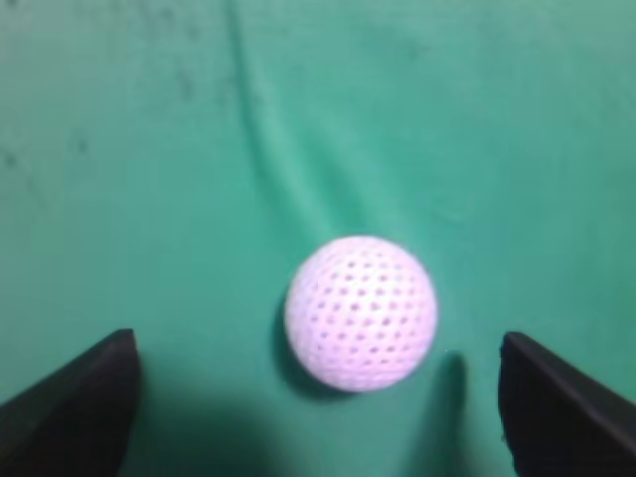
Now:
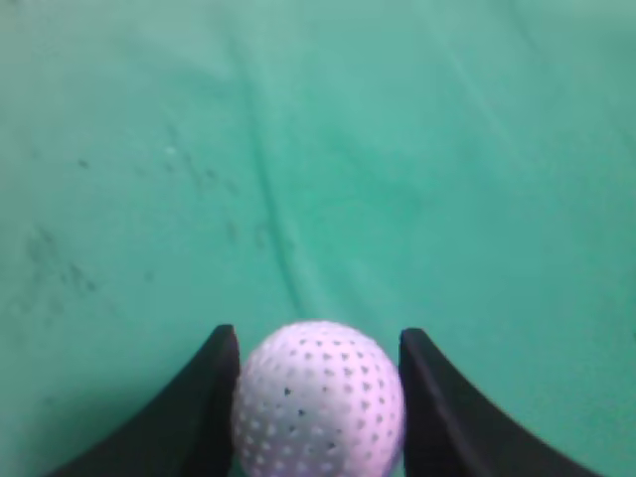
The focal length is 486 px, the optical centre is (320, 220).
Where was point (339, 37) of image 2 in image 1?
out of view
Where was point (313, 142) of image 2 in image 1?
out of view
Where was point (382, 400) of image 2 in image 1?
moved
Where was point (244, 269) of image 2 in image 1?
[203, 133]
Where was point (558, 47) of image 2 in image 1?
out of view
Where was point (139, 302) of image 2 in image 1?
[74, 177]
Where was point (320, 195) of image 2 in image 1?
[294, 35]
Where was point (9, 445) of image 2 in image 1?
out of view
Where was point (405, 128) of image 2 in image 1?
out of view
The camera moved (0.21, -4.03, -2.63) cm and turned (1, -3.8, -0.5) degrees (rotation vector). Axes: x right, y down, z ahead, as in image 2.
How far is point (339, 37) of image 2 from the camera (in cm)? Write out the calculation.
In image 1: out of view, so can't triangulate
Depth by eye ≈ 15.1 cm
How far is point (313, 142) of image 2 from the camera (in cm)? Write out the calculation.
In image 1: out of view, so can't triangulate
Depth by eye ≈ 15.9 cm
